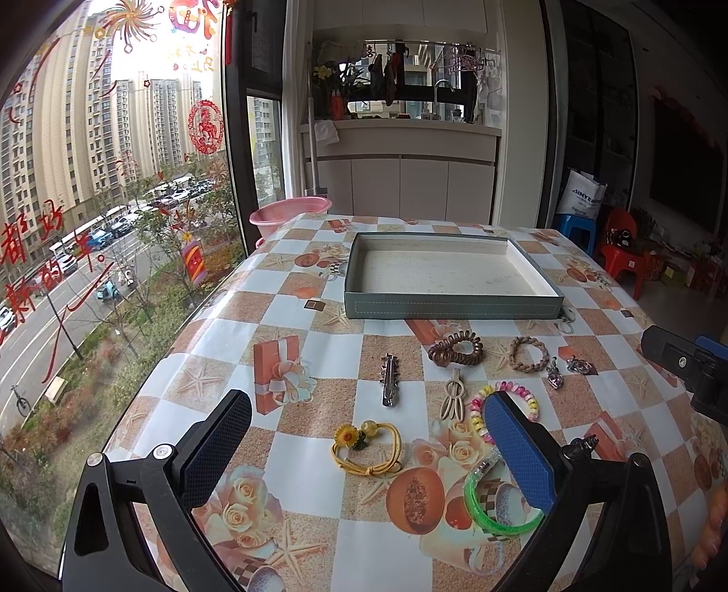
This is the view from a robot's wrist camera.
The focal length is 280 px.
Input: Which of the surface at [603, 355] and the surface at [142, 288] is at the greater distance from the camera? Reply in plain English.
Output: Farther: the surface at [142, 288]
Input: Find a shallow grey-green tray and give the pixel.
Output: [450, 310]
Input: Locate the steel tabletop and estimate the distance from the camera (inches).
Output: This image doesn't seem to have a steel tabletop in it.
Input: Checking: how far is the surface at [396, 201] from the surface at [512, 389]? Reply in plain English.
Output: Roughly 62.0 inches in a straight line.
